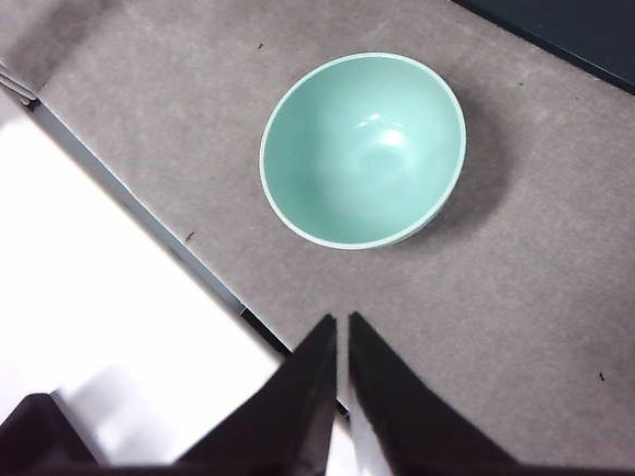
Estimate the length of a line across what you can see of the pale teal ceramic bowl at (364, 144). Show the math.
Physical size ≈ 12.1 cm
Edge pixels: (260, 150), (464, 150)
Size in pixels = 464 − 260 = 204 px
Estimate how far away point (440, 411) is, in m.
0.078
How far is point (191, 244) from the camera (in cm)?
35.5
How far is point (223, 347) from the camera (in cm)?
32.5
